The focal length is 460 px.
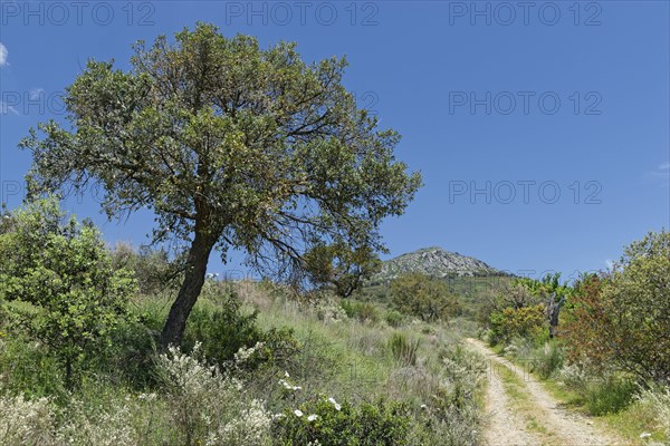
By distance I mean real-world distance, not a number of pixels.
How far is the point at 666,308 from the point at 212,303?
1307 centimetres

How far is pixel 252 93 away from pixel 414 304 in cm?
4288

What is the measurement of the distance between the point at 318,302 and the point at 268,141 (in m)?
4.41

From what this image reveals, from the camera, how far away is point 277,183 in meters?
9.25

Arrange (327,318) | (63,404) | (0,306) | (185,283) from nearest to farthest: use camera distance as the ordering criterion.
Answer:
(63,404)
(0,306)
(185,283)
(327,318)

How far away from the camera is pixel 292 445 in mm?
5941

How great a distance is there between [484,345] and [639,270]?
92.4 ft

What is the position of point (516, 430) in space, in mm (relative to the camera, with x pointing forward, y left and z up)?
(11078, -4330, -4970)

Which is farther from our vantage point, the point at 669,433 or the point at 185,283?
the point at 185,283

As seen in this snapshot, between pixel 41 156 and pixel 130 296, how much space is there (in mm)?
4454

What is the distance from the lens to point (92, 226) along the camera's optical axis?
7766mm

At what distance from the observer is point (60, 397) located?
668cm

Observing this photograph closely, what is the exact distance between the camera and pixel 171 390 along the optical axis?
233 inches

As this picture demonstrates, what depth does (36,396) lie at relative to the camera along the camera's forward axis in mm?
6477

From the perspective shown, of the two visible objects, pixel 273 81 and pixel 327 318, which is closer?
pixel 273 81

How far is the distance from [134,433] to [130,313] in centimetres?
225

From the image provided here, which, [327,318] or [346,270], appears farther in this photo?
[327,318]

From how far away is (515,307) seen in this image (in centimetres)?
4162

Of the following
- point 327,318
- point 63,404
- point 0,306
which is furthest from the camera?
point 327,318

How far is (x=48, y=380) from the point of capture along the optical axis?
690 cm

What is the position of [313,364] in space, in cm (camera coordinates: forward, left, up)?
(1055, 50, -321)

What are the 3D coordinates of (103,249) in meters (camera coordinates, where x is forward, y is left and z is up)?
(7.24, 3.61, -0.41)

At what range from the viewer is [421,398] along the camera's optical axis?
1012 cm
